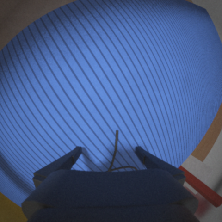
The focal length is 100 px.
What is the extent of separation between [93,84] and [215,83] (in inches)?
18.59

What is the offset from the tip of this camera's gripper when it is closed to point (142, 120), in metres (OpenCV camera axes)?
(0.057, -0.040, 0.030)

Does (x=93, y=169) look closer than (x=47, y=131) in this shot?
No

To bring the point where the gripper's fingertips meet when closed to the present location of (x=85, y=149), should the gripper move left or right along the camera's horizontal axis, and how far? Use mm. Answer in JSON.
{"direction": "left", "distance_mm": 36}

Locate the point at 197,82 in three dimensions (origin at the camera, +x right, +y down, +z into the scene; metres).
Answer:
(0.236, -0.077, 0.200)

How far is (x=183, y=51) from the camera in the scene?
0.549ft

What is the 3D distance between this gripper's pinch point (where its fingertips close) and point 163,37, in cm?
23.0

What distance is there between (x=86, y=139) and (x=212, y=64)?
1.598ft

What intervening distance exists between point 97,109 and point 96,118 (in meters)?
0.012

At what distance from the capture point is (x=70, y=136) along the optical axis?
13.9cm

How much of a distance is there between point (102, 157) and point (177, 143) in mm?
196

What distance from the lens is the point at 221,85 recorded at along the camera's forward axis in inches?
10.97

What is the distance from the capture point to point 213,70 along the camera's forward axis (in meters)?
0.229

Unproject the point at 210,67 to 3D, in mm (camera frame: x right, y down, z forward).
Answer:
(362, -156, 219)

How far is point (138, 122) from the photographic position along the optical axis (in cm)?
16.6

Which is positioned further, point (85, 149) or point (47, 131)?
point (85, 149)

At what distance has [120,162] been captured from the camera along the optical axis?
0.175m

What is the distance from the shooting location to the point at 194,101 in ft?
0.678

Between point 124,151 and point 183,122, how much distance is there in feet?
0.537

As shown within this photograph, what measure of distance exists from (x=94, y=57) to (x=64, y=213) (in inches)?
5.87

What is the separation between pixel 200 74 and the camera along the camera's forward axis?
200 mm

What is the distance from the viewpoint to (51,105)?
0.123 meters

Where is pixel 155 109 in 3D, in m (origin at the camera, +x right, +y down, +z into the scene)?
(0.080, -0.004, 0.171)

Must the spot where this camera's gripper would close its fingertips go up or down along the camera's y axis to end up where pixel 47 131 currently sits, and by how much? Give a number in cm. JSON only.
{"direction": "up", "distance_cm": 2.7}
